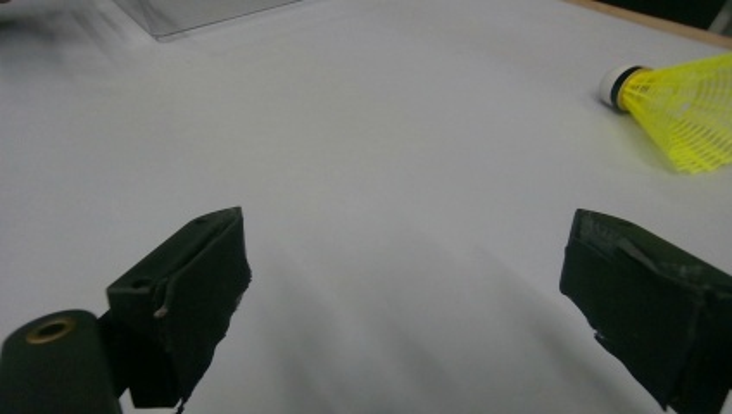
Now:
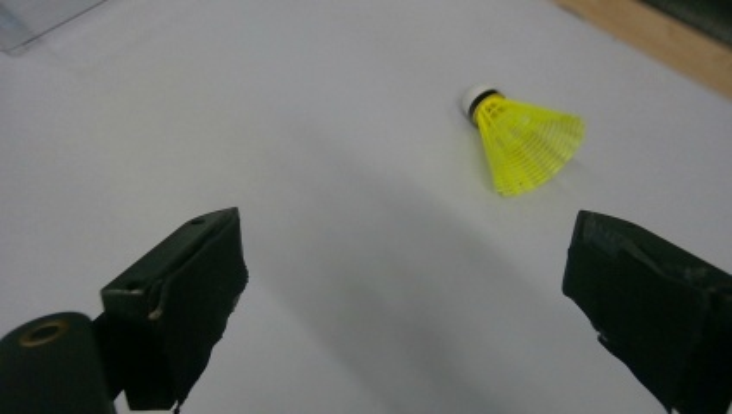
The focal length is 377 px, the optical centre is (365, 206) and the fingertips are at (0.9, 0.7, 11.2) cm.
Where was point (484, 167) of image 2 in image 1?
[646, 148]
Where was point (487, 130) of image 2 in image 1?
[640, 106]
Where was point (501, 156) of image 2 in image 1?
[669, 127]
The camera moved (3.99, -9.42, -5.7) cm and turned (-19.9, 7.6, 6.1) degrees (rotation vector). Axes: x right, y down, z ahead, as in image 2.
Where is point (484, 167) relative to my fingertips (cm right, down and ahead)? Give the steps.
Same point in image 1: (646, 148)
Lens distortion: small
Corrected for the turn = (646, 148) rotated by (19.9, -7.6, -6.1) degrees = (590, -17)
Parallax in y = -17 - 167 = -184 px
Pixels from centre = -17 - 206 = -223 px
Depth = (focal length * move down - pixels from centre * move ahead) / parallax = (377 * (-9.42) - (-223) * (-5.7)) / (-184) = (-3551.34 - 1271.1) / (-184) = -4822.44 / (-184) = 26.2 cm
Right of the camera = (x - centre x) * depth / focal length = (484 - 365) * 26.2 / 377 = 8.3 cm
Down from the camera = (y - centre y) * depth / focal length = (167 - 206) * 26.2 / 377 = -2.7 cm
Offset = (right, down, depth) - fingertips = (8.3, -2.7, 26.2) - (0.9, 0.7, 11.2) = (7.4, -3.4, 15.0) cm
Is that point where the fingertips would close? no
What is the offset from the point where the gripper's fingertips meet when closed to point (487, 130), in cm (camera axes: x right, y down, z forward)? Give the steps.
Same point in image 1: (640, 106)
Lens distortion: small
Corrected for the turn = (640, 106) rotated by (19.9, -7.6, -6.1) degrees = (590, -69)
Parallax in y = -69 - 130 = -199 px
Pixels from centre = -69 - 206 = -275 px
Depth = (focal length * move down - pixels from centre * move ahead) / parallax = (377 * (-9.42) - (-275) * (-5.7)) / (-199) = (-3551.34 - 1567.5) / (-199) = -5118.84 / (-199) = 25.7 cm
Right of the camera = (x - centre x) * depth / focal length = (487 - 365) * 25.7 / 377 = 8.3 cm
Down from the camera = (y - centre y) * depth / focal length = (130 - 206) * 25.7 / 377 = -5.2 cm
Offset = (right, down, depth) - fingertips = (8.3, -5.2, 25.7) - (0.9, 0.7, 11.2) = (7.4, -5.9, 14.5) cm
Is that point where the fingertips would close? no
